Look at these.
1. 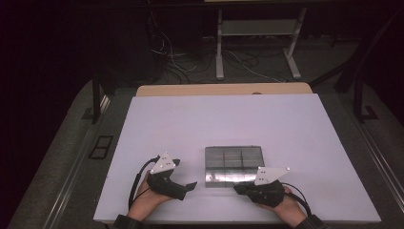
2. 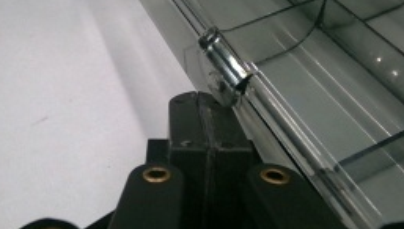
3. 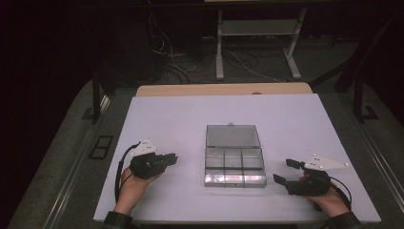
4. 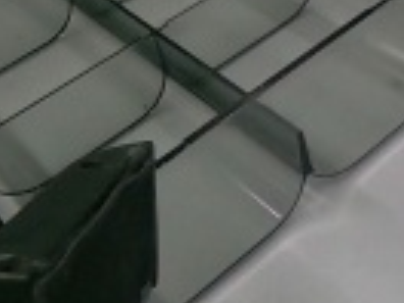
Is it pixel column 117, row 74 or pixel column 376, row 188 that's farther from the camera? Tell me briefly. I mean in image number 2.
It would be pixel column 117, row 74.

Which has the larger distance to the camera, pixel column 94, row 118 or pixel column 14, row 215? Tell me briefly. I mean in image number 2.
Farther: pixel column 94, row 118

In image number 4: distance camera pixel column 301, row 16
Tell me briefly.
21.7 cm from the camera.

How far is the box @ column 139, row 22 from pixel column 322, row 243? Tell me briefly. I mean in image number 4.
Roughly 8.3 cm in a straight line.

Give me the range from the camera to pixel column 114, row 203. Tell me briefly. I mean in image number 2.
It's about 11.7 cm away.

